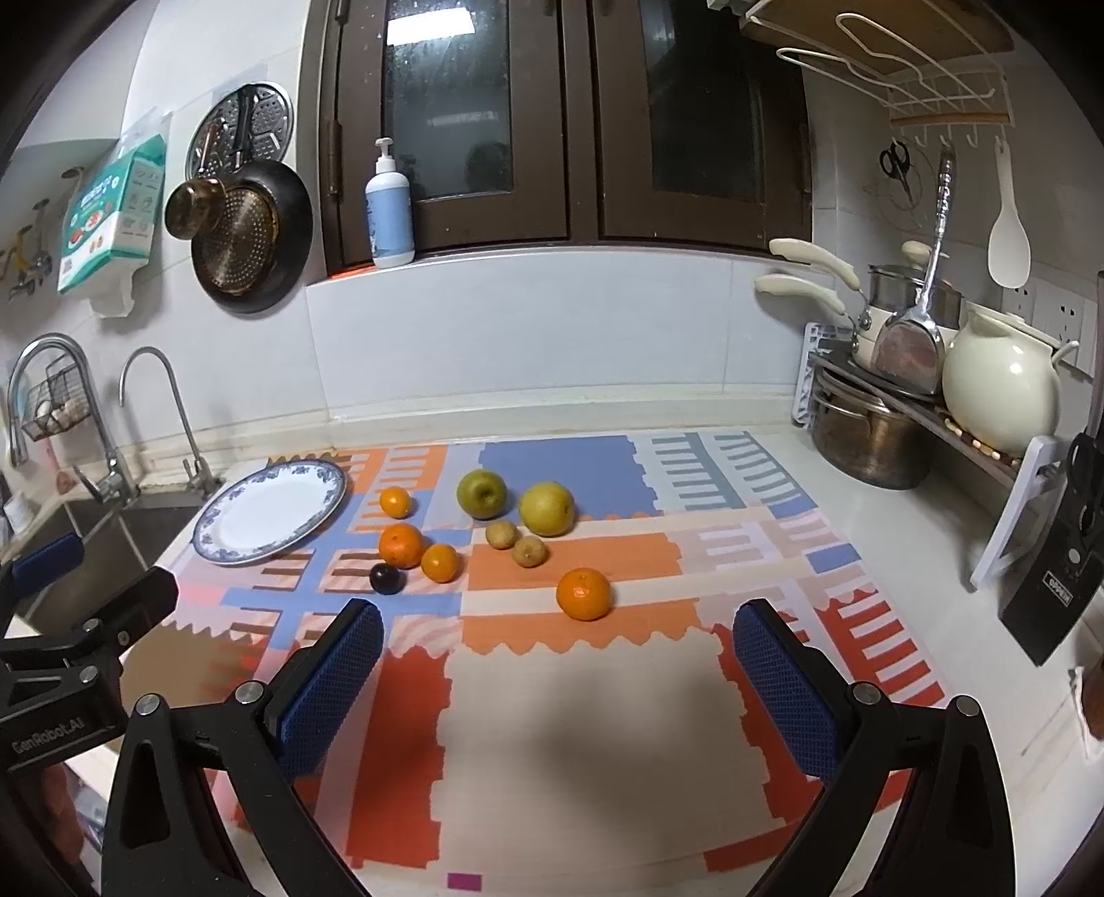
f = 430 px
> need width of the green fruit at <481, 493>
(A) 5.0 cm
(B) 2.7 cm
A
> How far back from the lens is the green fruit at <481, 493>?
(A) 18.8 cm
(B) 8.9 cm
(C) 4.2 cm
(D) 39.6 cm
D
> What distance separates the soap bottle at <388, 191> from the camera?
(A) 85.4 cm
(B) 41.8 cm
B
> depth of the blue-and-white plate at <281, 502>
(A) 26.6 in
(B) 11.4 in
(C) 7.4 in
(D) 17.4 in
D
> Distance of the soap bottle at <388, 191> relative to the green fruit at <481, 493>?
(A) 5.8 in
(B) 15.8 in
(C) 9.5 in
B
